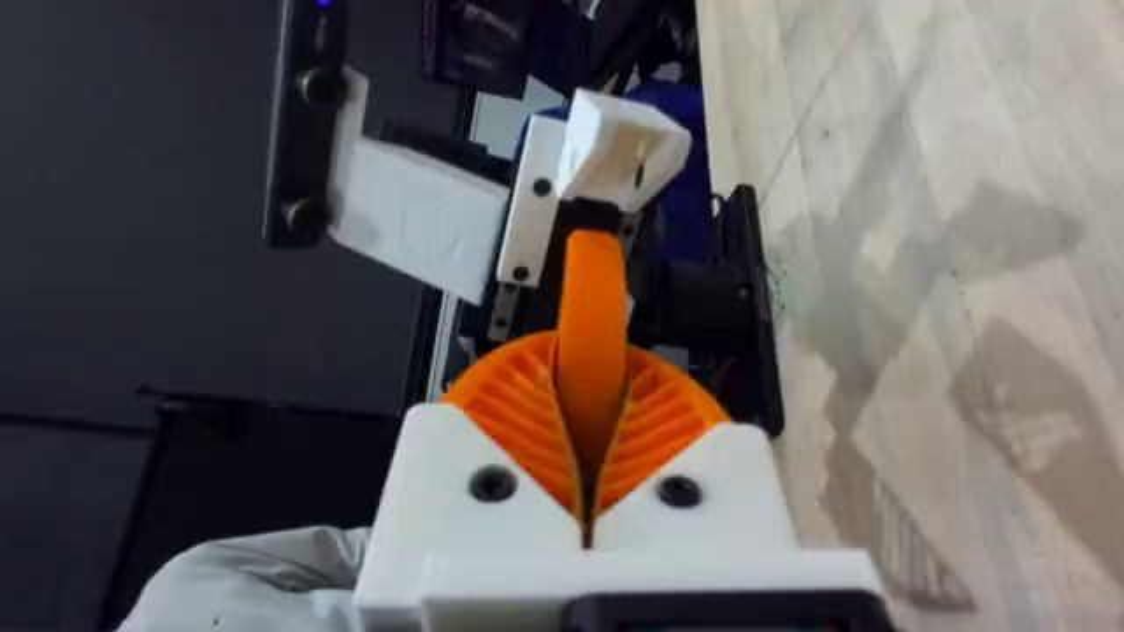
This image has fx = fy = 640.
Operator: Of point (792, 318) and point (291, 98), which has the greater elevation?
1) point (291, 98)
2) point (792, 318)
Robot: 1) point (291, 98)
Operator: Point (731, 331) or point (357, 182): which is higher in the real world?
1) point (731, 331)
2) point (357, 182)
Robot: 2) point (357, 182)
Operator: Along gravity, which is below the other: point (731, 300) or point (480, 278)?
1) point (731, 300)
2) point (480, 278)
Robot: 1) point (731, 300)
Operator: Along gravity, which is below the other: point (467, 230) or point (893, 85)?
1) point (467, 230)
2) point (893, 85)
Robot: 2) point (893, 85)
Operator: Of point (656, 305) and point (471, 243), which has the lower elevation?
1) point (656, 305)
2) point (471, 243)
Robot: 1) point (656, 305)
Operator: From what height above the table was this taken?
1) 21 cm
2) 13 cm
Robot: 1) 21 cm
